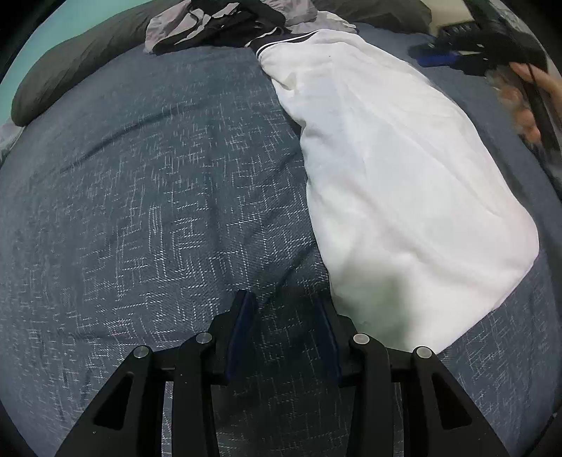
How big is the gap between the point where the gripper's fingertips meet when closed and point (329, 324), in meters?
0.05

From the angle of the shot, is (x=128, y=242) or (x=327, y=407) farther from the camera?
(x=128, y=242)

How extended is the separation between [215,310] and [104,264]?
11.1 centimetres

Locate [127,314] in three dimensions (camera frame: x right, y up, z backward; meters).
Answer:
(-0.115, -0.057, -0.126)

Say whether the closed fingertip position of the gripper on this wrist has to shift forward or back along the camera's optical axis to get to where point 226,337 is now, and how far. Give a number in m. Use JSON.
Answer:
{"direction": "back", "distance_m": 0.052}

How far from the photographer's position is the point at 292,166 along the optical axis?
179mm

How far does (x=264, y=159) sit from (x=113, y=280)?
0.17 metres

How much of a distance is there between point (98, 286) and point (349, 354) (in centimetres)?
19.0

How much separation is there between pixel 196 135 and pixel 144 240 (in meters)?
0.12

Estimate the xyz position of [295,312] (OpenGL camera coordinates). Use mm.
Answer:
(10, -47, -135)

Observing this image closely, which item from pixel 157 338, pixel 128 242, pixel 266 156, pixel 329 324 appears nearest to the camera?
pixel 329 324

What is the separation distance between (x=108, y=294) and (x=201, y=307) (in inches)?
3.46

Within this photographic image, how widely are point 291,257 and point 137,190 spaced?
15.3 centimetres

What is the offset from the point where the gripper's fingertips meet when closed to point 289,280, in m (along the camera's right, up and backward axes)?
(0.006, 0.007, -0.012)

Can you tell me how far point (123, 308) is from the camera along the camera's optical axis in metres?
0.13

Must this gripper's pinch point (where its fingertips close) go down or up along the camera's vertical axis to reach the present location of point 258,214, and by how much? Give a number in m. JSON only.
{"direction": "up", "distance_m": 0.053}

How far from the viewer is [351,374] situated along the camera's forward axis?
2.50 inches

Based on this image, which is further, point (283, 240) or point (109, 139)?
point (109, 139)

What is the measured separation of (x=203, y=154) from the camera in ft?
0.61

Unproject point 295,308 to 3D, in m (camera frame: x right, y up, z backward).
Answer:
(0.009, -0.045, -0.136)

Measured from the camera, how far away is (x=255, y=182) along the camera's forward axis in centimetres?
17.2

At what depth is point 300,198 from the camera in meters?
0.17

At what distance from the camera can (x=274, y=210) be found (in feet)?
0.53

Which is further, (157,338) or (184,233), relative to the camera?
(184,233)

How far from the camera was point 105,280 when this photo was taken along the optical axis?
13.5 centimetres

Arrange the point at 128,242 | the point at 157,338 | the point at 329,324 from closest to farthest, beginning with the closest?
the point at 329,324
the point at 157,338
the point at 128,242

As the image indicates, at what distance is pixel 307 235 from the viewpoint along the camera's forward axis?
155 millimetres
